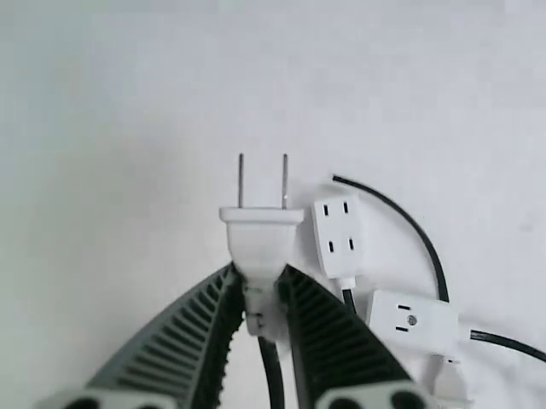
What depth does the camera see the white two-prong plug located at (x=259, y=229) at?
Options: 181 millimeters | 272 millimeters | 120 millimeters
120 millimeters
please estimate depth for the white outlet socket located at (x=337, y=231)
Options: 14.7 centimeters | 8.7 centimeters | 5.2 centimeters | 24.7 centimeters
24.7 centimeters
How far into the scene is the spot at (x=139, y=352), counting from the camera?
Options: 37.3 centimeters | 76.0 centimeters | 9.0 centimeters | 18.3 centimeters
9.0 centimeters
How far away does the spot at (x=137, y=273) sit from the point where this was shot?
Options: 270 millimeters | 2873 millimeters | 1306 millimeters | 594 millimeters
270 millimeters
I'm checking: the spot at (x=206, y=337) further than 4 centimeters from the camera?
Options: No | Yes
Yes
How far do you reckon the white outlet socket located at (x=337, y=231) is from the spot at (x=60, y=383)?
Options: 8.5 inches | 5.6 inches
8.5 inches
